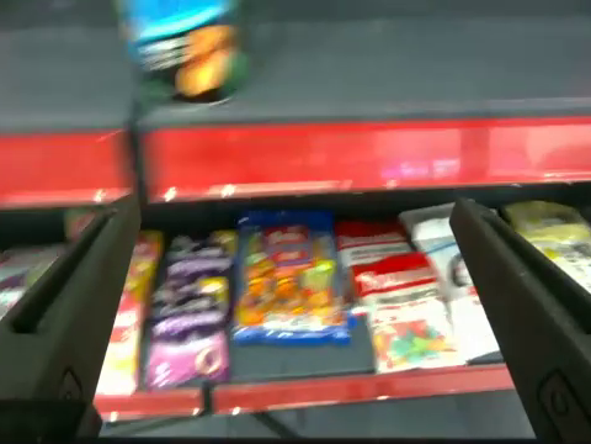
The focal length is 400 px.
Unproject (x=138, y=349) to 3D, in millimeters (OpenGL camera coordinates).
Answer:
(-214, -173, -530)

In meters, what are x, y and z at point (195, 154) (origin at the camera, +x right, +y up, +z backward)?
(-0.059, 0.038, -0.231)

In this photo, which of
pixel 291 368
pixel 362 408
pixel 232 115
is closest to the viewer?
pixel 232 115

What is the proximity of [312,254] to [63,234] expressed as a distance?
16.92 inches

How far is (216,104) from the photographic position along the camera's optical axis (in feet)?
0.781

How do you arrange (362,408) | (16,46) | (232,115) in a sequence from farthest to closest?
(362,408) > (16,46) > (232,115)

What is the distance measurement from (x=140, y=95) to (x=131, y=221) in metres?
0.153

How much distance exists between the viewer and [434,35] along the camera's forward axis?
0.325m

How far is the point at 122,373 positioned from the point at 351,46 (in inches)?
18.52

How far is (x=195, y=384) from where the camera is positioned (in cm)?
51.0

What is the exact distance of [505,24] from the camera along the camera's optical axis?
0.347 metres

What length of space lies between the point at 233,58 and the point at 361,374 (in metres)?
0.450

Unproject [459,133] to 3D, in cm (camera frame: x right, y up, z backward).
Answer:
(9.7, 5.2, -24.8)

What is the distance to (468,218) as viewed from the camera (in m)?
0.122

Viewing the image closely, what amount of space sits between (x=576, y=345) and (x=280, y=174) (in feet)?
0.588

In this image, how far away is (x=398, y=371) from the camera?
55.3 centimetres

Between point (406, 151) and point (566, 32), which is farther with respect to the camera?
point (566, 32)

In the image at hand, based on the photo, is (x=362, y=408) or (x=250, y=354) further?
(x=362, y=408)

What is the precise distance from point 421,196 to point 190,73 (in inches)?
22.84

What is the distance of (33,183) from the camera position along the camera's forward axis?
22.7cm

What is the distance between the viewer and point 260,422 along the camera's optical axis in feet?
2.758

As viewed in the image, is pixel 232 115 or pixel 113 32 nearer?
pixel 232 115

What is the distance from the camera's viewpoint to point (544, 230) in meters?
0.716
